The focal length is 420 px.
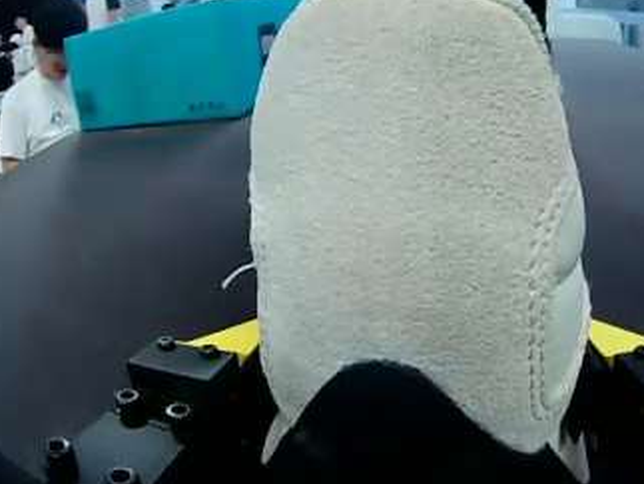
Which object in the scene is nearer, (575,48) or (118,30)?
(118,30)

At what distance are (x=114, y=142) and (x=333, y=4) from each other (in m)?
0.481

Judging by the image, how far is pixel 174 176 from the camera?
343 millimetres

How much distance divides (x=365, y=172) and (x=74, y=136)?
618 mm

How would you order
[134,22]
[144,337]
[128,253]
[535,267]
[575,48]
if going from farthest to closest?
[575,48]
[134,22]
[128,253]
[144,337]
[535,267]

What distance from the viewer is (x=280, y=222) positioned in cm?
7.7

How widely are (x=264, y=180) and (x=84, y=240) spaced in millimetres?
247

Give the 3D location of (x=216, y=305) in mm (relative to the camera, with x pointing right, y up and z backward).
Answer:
(-50, -31, -194)

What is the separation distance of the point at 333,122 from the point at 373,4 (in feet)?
0.073

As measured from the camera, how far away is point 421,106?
0.210 ft

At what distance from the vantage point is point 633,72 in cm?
46.3

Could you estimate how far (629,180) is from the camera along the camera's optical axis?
8.63 inches

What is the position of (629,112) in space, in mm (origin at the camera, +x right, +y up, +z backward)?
(302, 121, -324)

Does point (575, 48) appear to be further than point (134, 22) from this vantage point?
Yes

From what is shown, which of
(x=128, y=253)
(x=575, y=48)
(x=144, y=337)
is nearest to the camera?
(x=144, y=337)

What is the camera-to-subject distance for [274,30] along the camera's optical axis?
20.27 inches

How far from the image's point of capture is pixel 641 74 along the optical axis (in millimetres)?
448

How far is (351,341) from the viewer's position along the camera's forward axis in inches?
2.86

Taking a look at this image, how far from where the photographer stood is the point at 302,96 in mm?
71

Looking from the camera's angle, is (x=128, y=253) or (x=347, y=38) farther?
(x=128, y=253)

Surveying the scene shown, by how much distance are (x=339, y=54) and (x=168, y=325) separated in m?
0.157

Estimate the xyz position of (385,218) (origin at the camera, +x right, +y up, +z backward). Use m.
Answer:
(0.010, 0.004, -0.068)
